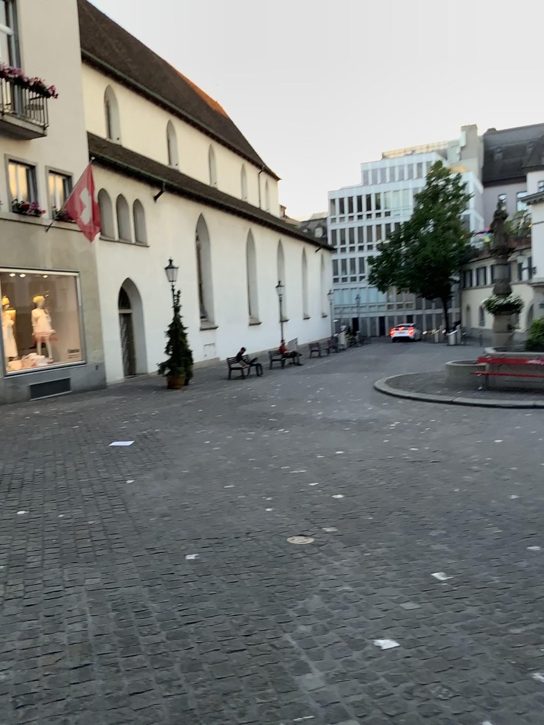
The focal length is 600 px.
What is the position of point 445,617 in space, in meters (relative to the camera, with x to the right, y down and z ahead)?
(0.86, 1.31, 2.99)

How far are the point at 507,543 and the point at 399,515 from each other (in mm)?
887

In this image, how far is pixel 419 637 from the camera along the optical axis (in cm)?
279

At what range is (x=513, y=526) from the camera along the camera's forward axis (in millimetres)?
4449

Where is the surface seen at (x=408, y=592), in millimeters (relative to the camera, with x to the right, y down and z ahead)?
(754, 1304, 3305)

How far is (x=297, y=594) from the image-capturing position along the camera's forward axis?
10.7 feet

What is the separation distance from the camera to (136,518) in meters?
4.77

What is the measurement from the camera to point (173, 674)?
252cm

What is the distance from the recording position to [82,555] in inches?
158

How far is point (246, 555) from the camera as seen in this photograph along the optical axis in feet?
12.8

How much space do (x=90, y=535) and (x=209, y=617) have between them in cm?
171

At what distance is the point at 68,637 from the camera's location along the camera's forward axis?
2859mm

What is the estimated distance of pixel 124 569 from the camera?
3725 millimetres

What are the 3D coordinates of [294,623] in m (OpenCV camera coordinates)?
(0.12, 1.31, 2.94)
